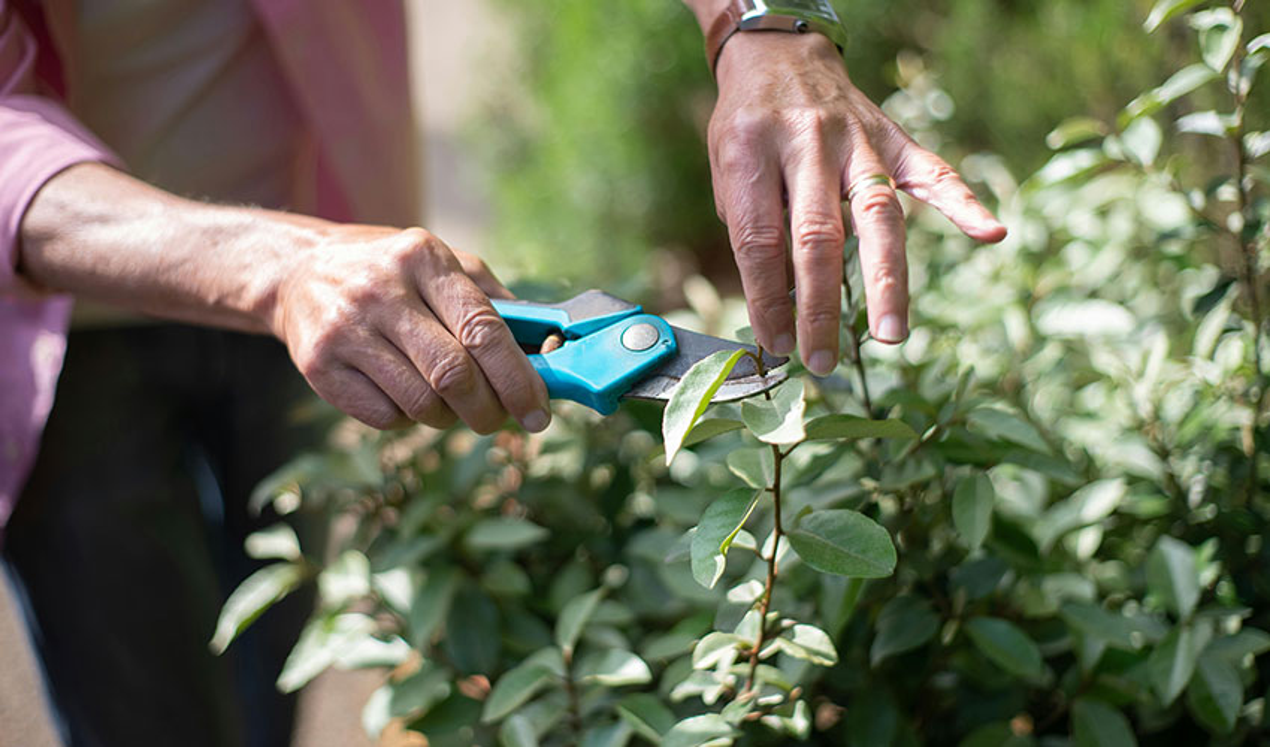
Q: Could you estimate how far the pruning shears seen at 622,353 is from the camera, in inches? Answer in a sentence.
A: The pruning shears seen at 622,353 sits 24.0 in from the camera.
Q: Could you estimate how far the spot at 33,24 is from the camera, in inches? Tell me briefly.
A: The spot at 33,24 sits 28.3 in from the camera.
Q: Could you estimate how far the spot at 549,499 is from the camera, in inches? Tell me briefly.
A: The spot at 549,499 sits 31.0 in from the camera.
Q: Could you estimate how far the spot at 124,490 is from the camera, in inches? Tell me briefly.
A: The spot at 124,490 sits 31.4 in from the camera.
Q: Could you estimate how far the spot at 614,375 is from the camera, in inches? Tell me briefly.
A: The spot at 614,375 sits 23.8 in from the camera.
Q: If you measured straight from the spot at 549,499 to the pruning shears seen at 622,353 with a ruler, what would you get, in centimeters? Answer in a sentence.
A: The distance of the spot at 549,499 from the pruning shears seen at 622,353 is about 19.4 cm.
